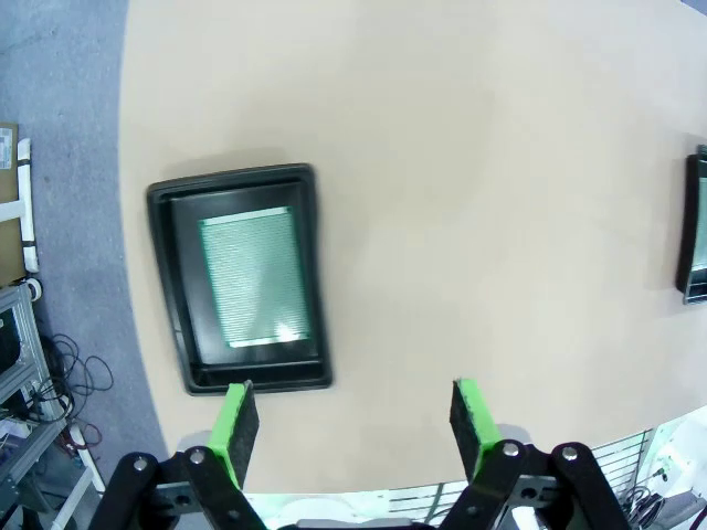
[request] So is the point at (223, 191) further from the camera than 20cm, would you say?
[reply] yes
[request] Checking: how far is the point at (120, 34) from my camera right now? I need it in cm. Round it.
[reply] The point at (120, 34) appears at a camera distance of 98cm.
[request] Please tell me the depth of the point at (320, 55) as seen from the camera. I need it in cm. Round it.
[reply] The camera sees the point at (320, 55) at a depth of 29cm.
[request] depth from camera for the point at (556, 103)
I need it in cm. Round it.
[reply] The camera sees the point at (556, 103) at a depth of 32cm.
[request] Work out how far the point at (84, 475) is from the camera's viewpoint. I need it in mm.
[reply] Relative to the camera, the point at (84, 475) sits at a depth of 1314mm.
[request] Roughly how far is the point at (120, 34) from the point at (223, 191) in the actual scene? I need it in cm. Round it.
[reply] A straight line from the point at (120, 34) to the point at (223, 191) would be 118cm long.
